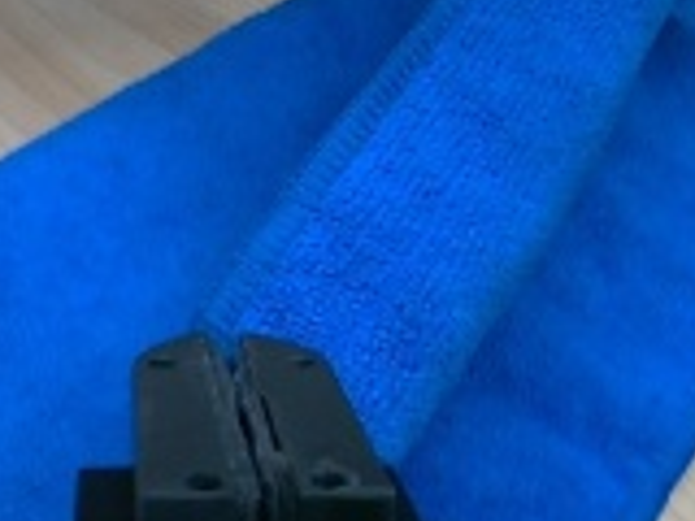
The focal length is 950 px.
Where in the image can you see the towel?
(506, 171)

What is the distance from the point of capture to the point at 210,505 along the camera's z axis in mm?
73

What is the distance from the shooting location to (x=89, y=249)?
0.194m

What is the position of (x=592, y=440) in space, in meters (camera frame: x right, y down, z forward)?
(0.049, 0.038, 0.207)

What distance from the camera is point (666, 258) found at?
251 mm

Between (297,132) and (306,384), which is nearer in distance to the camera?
(306,384)

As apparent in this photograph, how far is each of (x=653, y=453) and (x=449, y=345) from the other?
7.6 cm

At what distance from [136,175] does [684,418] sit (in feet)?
0.426

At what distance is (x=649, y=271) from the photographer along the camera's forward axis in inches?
9.66

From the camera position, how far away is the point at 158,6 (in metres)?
0.256

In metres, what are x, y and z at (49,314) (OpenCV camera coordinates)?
(-0.059, 0.010, 0.181)

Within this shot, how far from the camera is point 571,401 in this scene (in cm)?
21.2

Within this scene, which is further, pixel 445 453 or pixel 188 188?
pixel 188 188

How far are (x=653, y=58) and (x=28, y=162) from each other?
0.617ft

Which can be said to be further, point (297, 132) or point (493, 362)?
point (297, 132)

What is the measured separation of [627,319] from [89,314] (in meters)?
0.124

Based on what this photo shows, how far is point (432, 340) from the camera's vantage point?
0.507 feet

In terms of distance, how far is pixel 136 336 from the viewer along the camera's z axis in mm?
186
